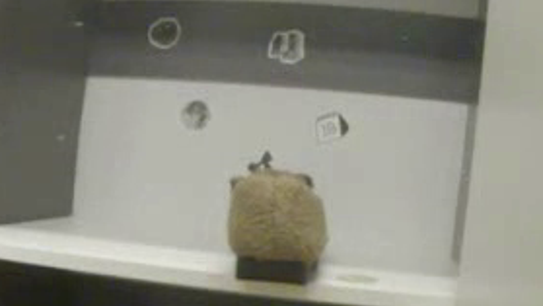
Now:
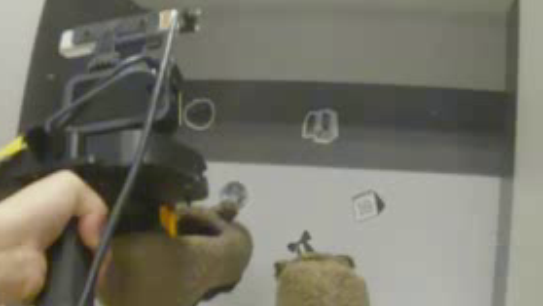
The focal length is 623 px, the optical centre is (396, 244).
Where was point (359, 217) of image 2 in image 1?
[321, 138]
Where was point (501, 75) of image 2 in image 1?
[472, 2]
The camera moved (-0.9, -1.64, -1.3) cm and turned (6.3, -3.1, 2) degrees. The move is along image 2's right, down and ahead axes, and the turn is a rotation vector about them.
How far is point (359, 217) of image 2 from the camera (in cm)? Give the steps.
Same point in image 1: (321, 138)
Lens distortion: too large to triangulate
Depth ≈ 75.4 cm
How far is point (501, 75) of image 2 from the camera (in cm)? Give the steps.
Same point in image 1: (472, 2)
Lens distortion: too large to triangulate
Depth ≈ 74.2 cm
